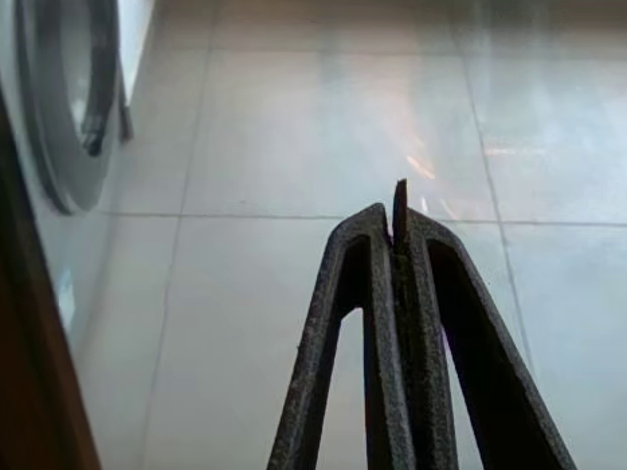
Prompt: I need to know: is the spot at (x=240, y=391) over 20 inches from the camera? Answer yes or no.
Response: Yes.

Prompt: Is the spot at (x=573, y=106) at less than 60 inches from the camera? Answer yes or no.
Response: Yes.

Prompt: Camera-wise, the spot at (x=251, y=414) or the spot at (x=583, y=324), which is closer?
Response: The spot at (x=583, y=324).

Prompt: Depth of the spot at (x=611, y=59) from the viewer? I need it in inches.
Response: 26.2 inches.

